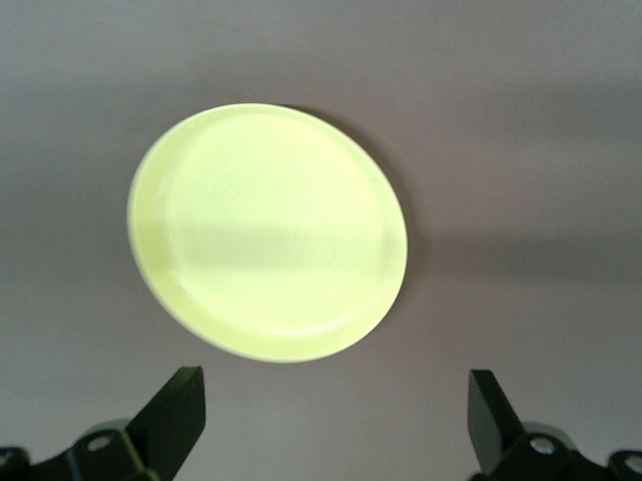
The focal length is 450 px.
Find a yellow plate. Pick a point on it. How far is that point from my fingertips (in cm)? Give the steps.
Where the fingertips would meet: pixel (341, 380), depth ≈ 16.4 cm
Yellow plate: pixel (268, 233), depth ≈ 30.5 cm
Forward = object depth - fingertip depth = 30.5 - 16.4 = 14.1 cm
Right of the fingertips ≈ -5.9 cm
Down from the fingertips ≈ -4.9 cm
Straight-line distance = sqrt(forward^2 + right^2 + down^2) = sqrt(14.1^2 + (-5.9)^2 + (-4.9)^2) = 16.1 cm
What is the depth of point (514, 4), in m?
0.243
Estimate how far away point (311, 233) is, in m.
0.301
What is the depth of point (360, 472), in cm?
37.9
